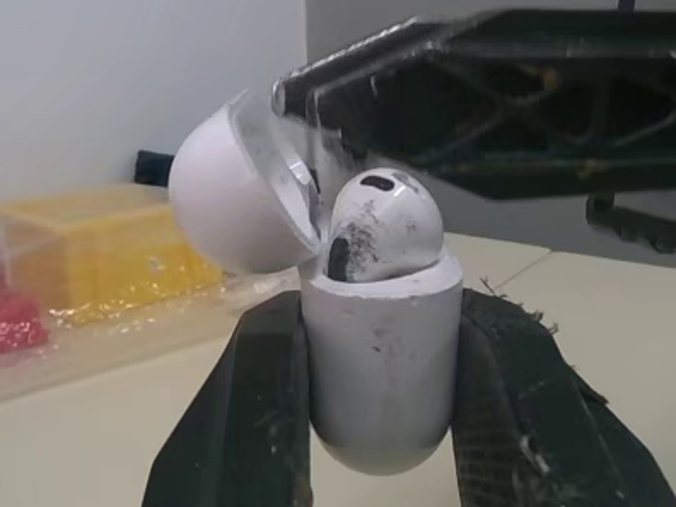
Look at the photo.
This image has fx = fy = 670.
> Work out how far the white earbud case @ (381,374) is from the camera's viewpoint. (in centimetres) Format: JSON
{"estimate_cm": 7.6}
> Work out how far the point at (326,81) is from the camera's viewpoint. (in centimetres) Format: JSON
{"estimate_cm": 8.6}
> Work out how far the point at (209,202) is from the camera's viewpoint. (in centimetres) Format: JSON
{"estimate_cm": 7.5}
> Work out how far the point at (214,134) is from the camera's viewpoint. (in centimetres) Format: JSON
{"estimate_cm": 7.5}
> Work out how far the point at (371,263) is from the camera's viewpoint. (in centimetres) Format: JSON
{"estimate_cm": 7.5}
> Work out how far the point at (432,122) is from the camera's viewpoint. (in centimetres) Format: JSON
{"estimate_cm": 8.7}
